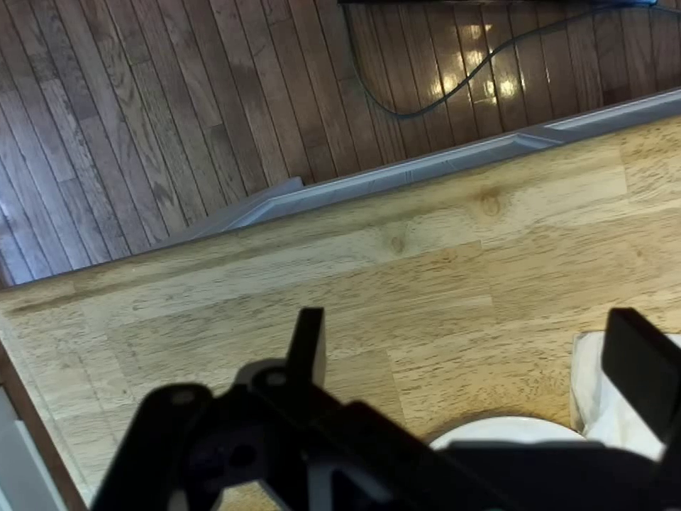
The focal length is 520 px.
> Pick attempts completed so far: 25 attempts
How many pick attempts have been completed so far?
25 attempts
> What's the distance between the spot at 93,198 and the white plate at 510,427? Measure in m. No need to be exact.
~1.43 meters
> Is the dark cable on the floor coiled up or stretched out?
Stretched out in a curve
> Depth to the spot at 444,339, please. Measure in m. No need to be exact.
0.38 meters, roughly.
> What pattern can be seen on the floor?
The floor has narrow, dark brown wooden planks with visible grain.
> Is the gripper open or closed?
It is open
> From the camera, how far is the white plate at 510,427? Measure in m. No need to be exact.
Depth: 0.39 meters.
